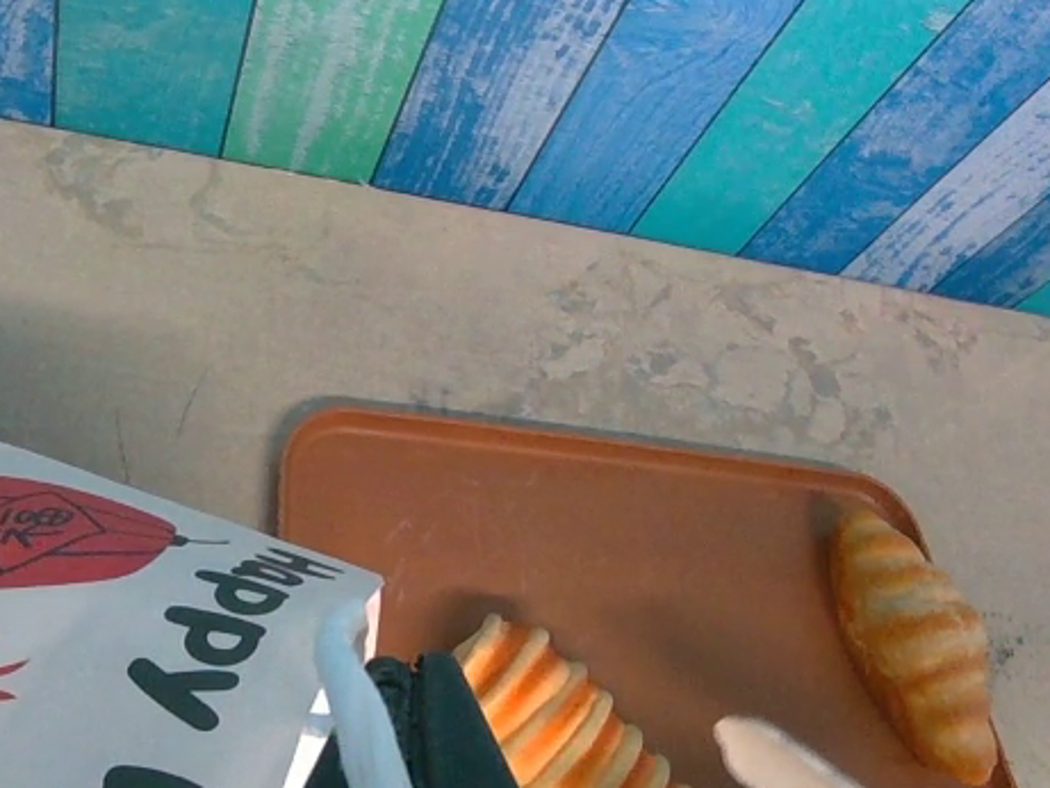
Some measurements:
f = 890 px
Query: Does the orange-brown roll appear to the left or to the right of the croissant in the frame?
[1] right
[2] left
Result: 1
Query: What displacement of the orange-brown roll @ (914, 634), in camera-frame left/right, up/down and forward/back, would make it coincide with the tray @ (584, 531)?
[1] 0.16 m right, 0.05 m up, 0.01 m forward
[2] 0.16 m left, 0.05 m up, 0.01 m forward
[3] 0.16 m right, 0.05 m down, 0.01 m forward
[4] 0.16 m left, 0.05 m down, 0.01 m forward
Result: 2
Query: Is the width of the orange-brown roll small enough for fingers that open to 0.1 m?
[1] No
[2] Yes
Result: 2
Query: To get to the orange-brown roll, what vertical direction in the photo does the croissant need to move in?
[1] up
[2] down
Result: 1
